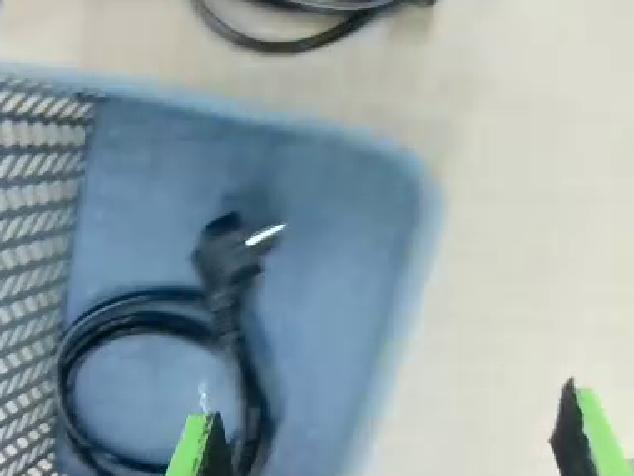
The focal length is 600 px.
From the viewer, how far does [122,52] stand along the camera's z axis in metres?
0.344

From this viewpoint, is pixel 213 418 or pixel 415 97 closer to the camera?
pixel 213 418

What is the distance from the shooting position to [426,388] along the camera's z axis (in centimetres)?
34.1

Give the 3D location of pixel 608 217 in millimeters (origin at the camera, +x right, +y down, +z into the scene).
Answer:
(159, -11, 303)

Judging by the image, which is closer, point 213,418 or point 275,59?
point 213,418

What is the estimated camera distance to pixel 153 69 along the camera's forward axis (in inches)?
13.45

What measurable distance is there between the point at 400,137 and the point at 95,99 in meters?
0.179

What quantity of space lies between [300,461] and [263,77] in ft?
0.769

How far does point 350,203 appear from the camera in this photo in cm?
32.9

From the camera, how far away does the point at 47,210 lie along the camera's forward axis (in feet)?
1.086

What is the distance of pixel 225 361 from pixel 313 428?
6.8 cm

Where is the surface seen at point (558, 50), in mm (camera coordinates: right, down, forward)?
(130, -98, 294)

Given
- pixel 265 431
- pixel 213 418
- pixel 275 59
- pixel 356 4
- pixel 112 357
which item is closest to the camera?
pixel 213 418

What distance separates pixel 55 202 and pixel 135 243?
2.20 inches

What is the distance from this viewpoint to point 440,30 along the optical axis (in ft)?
1.001

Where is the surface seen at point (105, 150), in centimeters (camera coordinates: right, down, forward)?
(-12.9, -5.4, 35.2)

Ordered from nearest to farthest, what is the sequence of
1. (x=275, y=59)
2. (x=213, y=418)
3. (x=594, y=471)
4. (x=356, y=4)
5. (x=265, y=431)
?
(x=594, y=471), (x=213, y=418), (x=356, y=4), (x=275, y=59), (x=265, y=431)

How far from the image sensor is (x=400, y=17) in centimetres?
30.8

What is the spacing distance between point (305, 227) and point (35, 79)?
0.168 metres

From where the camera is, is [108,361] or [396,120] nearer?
[396,120]

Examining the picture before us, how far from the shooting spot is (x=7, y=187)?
0.953ft

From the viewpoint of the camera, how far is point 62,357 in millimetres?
372

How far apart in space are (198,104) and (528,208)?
0.190 metres
